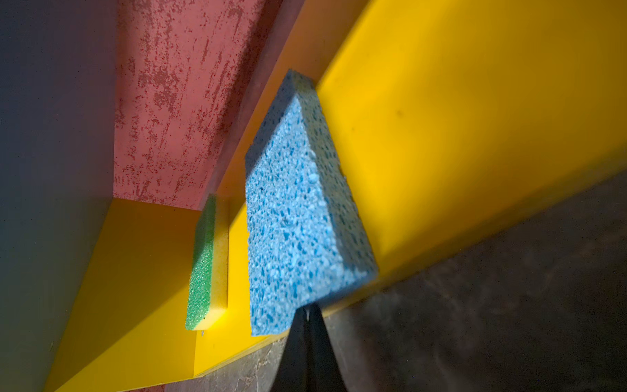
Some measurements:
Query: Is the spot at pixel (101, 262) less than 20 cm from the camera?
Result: no
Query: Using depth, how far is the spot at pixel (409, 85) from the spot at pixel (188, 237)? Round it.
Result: 33 cm
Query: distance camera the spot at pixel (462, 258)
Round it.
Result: 7 cm
